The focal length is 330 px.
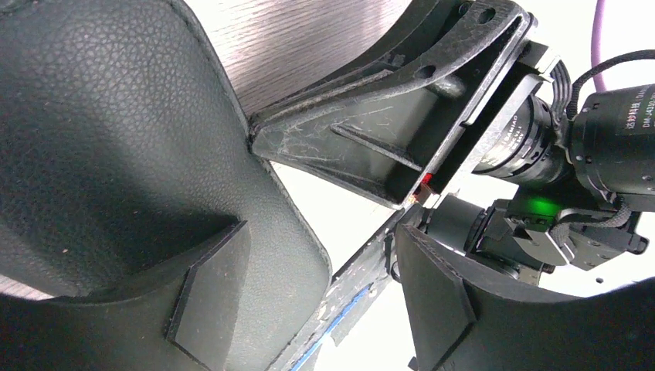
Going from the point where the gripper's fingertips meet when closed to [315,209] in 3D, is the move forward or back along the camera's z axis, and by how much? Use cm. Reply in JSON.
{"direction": "forward", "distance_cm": 10.0}

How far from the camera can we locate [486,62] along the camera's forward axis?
138mm

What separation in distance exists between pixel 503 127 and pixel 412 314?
97mm

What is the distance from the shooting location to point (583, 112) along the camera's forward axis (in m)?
0.182

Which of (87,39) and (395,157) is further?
(395,157)

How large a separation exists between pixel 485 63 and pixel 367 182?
0.244 feet

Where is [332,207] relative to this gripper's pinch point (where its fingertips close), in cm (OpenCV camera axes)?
(0.7, -0.2, 11.7)

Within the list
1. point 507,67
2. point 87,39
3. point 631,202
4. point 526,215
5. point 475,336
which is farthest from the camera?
point 526,215

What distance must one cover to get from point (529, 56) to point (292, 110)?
10.2 centimetres

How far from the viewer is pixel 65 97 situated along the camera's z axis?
0.097m

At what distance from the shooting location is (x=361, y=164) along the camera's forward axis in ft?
0.542

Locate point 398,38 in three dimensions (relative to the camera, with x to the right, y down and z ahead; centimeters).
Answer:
(3.6, -7.4, 16.6)

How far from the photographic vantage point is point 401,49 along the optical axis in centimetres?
16.4

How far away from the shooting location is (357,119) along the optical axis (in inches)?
5.89

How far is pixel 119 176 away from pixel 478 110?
147 mm

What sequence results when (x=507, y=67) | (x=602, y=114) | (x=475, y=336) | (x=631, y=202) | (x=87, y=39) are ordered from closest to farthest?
(x=475, y=336)
(x=87, y=39)
(x=507, y=67)
(x=602, y=114)
(x=631, y=202)

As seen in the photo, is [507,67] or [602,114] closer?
[507,67]

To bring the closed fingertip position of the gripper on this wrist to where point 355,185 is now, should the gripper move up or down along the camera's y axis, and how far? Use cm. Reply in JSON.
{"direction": "up", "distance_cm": 1.9}

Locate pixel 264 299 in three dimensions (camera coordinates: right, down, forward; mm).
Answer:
(-39, 69, 205)

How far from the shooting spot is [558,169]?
0.686 ft

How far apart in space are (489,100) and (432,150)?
0.112 ft

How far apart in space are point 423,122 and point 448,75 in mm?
25

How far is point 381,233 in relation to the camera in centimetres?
36.0

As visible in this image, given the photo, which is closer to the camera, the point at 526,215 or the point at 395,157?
the point at 395,157

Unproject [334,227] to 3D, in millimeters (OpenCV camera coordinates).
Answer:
(5, 34, 280)

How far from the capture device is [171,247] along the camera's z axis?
0.465ft

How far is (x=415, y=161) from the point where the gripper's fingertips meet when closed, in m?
0.057
